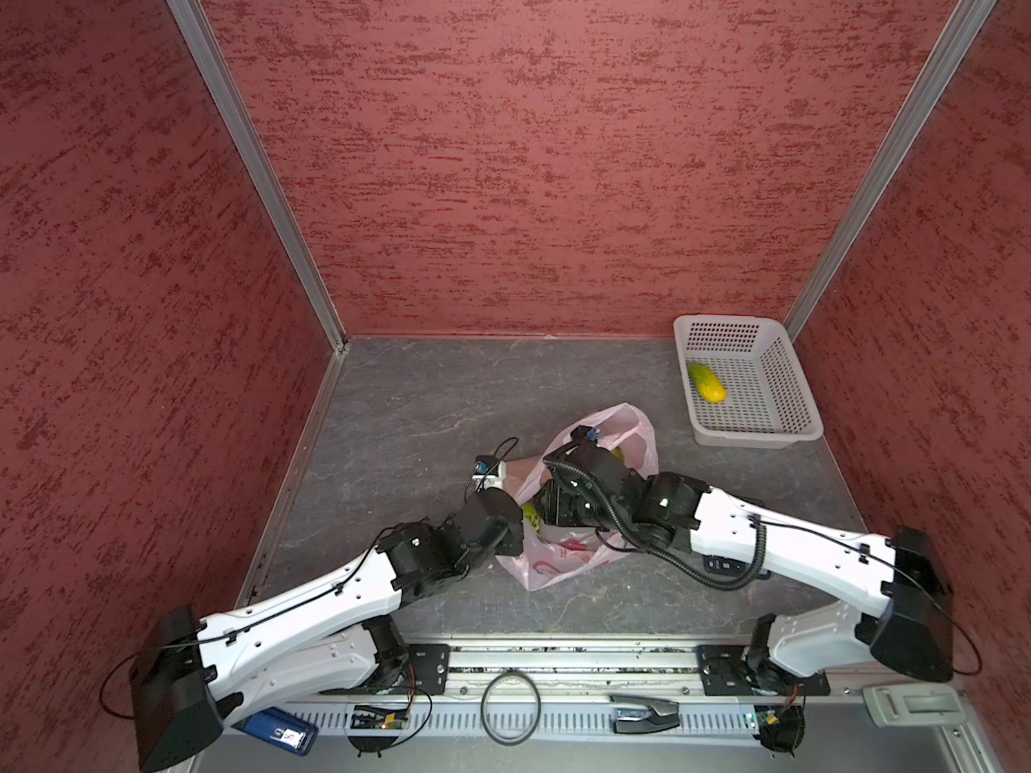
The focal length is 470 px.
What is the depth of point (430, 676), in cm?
74.1
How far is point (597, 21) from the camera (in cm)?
73.2
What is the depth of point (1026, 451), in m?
0.651
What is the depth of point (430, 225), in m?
1.017
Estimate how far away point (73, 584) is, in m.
0.561
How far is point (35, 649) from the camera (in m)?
0.519
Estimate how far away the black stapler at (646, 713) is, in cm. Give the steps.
Edge pixels: (613, 713), (680, 713)
Real size ≈ 10.1 cm
Size in the image = 680 - 613 = 67 px
Distance from the camera = focal length · real size / size in the image = 470 · 10.1 / 67 = 70.9 cm
